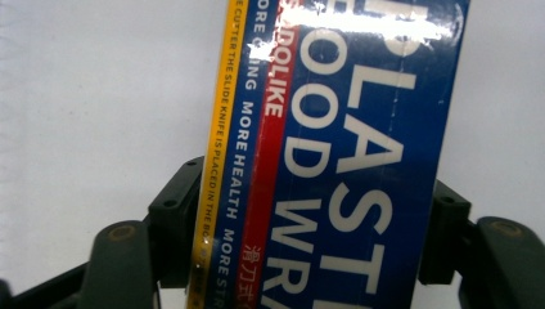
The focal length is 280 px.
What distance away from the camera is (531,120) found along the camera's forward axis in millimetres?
113

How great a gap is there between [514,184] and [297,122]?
0.380 feet

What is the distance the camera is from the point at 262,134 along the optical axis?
0.05 meters

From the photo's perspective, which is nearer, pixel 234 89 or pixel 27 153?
pixel 234 89

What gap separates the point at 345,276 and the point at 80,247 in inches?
4.69

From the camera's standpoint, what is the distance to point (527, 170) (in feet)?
0.38

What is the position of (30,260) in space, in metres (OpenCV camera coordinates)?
(-0.106, 0.046, 0.122)

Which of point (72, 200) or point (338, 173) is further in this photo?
point (72, 200)

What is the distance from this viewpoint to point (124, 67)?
0.378 feet

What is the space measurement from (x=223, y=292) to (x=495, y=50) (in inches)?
5.27

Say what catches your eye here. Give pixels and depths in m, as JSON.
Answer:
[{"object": "plastic-wrap box", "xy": [341, 147], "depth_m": 0.054}]

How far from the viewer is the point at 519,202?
116 mm

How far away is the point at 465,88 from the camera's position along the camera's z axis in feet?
0.37

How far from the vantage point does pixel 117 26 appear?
4.49 inches

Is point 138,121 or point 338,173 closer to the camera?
point 338,173

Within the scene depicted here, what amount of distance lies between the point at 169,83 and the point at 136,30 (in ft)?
0.08

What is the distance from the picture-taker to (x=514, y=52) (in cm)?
11.1

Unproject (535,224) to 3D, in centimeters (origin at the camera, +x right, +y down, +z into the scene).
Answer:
(11.1, 2.9, 11.7)
